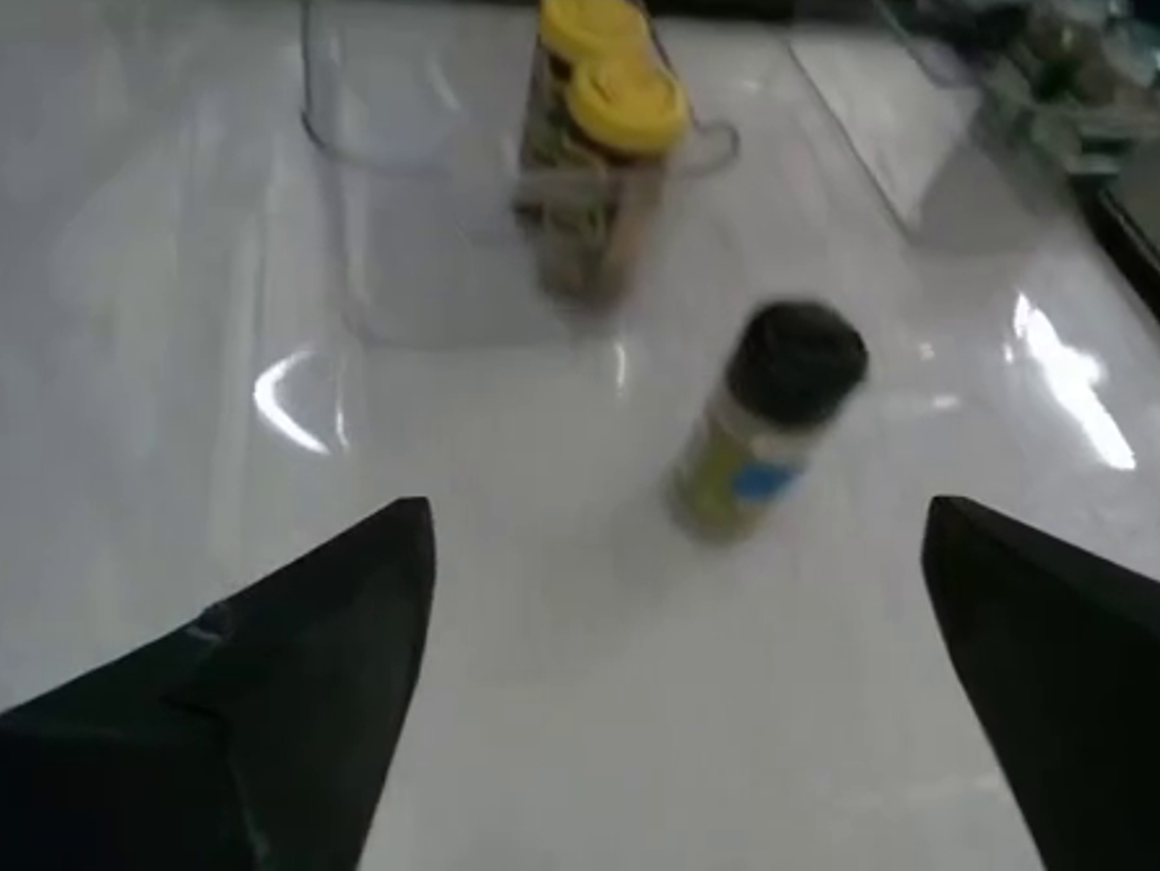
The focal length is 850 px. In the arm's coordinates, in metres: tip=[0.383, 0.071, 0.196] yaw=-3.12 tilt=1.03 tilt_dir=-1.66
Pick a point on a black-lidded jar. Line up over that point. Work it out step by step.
Black-lidded jar: pixel (768, 417)
Where the gripper would land: (541, 852)
Error right in the image ≈ 0.061 m
Error up in the image ≈ 0.120 m
Image right, in the arm's axes = (cos(yaw), sin(yaw)) = (cos(-3.12), sin(-3.12)) = (-1.000, -0.022)
Image up, in the arm's axes = (-sin(yaw), cos(yaw)) = (0.022, -1.000)
Move = error right × image right + error up × image up = 0.061 × (-1.000, -0.022) + 0.120 × (0.022, -1.000) = (-0.058, -0.121) m
Goal = tip + move = (0.383, 0.071) + (-0.058, -0.121) = (0.325, -0.050) m
Length of the move = √((-0.058)² + (-0.121)²) = 0.134 m
Already lined up (within 0.02 m)? 0.134 ≥ 0.02, so no
